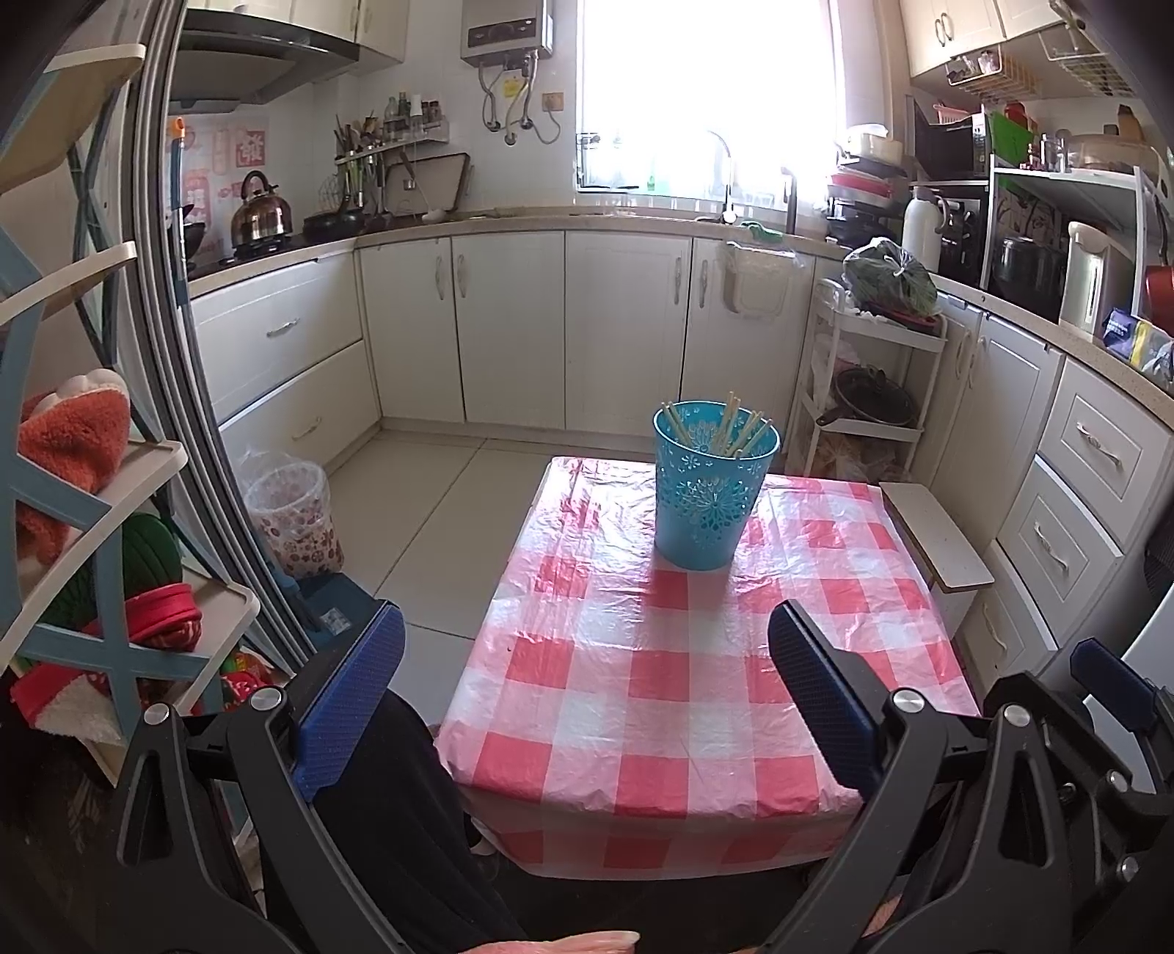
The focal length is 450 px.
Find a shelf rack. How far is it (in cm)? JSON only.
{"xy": [833, 312], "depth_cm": 95.1}
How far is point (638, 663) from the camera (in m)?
0.392
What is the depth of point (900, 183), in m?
1.055
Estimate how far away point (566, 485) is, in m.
0.626
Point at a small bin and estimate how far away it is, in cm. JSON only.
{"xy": [706, 494], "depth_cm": 43.3}
